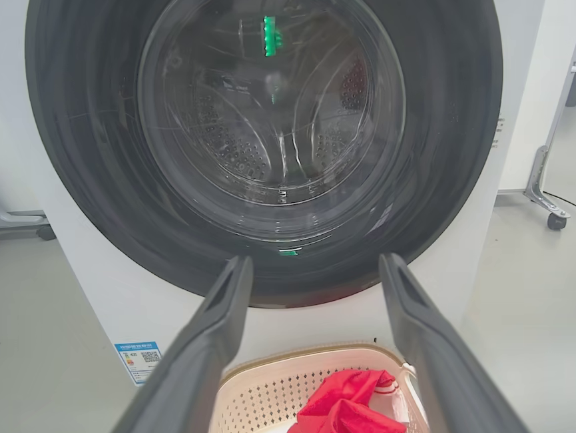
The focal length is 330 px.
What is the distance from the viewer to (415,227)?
39.0cm

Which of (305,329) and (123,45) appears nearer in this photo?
(123,45)

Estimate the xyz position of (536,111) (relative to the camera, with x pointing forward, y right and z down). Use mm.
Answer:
(963, 783, -332)

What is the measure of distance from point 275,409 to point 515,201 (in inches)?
43.62

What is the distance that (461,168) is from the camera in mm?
359

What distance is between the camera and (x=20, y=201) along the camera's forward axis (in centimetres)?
105.1

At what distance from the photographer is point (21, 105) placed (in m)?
0.363

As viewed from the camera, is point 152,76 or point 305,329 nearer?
point 152,76

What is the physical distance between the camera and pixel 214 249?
0.424 meters

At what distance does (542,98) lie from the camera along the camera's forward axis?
94.4 centimetres

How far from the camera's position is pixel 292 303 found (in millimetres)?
438

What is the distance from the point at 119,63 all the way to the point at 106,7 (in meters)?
0.052

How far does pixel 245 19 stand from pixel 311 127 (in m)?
0.137

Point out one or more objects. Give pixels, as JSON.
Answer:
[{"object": "perforated drum", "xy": [244, 151]}]

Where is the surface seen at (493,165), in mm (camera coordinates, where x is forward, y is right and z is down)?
(393, 261, -65)

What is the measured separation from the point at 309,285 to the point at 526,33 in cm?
37.7

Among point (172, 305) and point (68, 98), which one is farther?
point (172, 305)

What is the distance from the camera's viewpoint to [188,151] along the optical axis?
1.367 feet
